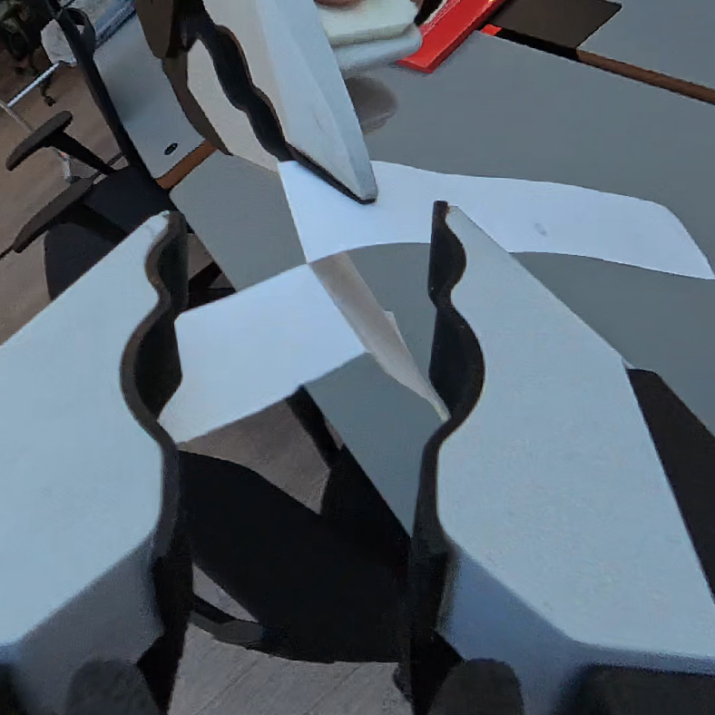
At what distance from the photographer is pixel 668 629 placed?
0.07 metres

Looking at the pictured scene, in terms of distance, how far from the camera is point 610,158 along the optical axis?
880 mm

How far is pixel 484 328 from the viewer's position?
0.332 feet

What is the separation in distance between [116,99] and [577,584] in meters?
1.97

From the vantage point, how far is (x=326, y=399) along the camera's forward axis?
89.1 cm

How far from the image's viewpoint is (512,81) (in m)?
1.05

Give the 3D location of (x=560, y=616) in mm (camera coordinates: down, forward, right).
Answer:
(22, 69, 18)

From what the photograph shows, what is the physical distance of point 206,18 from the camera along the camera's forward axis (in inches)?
9.08

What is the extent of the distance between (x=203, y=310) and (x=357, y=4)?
0.10 m

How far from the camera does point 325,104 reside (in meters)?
0.18

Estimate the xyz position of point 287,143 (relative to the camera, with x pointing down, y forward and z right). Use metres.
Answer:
(-0.059, 0.193, -0.020)

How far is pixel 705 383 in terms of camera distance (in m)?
0.68

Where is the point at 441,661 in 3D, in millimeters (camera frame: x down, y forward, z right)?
(250, 651, 67)

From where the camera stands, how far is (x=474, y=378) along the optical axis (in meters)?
0.10
